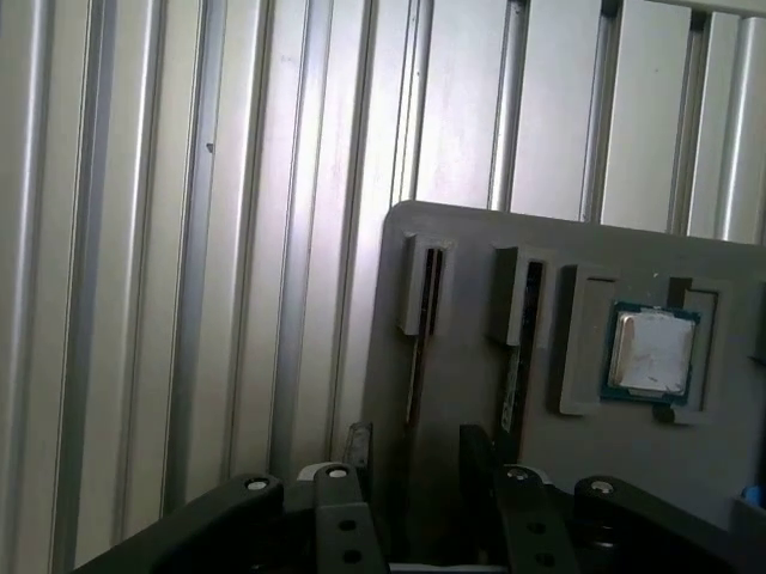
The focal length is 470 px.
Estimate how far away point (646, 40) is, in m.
0.192
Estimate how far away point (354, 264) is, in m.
0.185
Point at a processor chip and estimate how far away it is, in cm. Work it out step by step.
Position in the image: (650, 341)
Endpoints: (644, 399), (656, 308)
Span in the image = √((656 − 644)² + (399 − 308)²) = 92 px
Real span ≈ 3.5 cm
Distance = focal length × real span ÷ span in the image = 470 × 3.5 ÷ 92 = 17.9 cm
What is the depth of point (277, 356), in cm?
18.5
